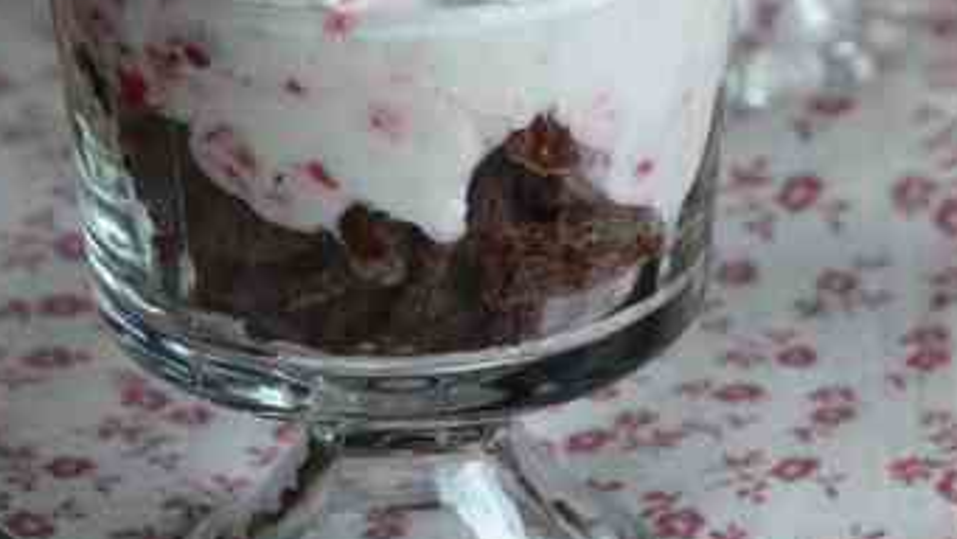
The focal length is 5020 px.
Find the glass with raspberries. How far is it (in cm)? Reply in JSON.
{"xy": [399, 141], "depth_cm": 59.7}
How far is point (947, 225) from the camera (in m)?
0.76
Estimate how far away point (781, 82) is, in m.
0.81
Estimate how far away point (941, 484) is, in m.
0.69
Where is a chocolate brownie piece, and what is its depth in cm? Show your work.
Location: (397, 262)
Edges: (155, 240), (655, 262)
Span in pixels = √((655 − 155)² + (262 − 240)²) = 500 px
Real span ≈ 6.1 cm
Depth = focal length × real span ÷ span in pixels = 5020 × 6.1 ÷ 500 = 61.2 cm
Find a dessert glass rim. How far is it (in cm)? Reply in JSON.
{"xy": [444, 12], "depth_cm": 59.1}
